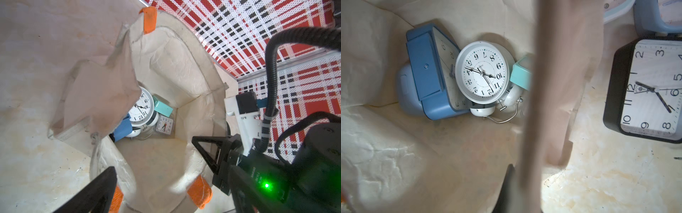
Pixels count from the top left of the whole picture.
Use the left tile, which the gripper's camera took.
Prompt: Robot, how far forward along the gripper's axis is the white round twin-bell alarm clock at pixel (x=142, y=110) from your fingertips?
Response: Approximately 22.7 cm.

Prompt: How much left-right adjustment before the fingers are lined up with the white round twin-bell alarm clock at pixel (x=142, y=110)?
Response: Something like 8.2 cm to the left.

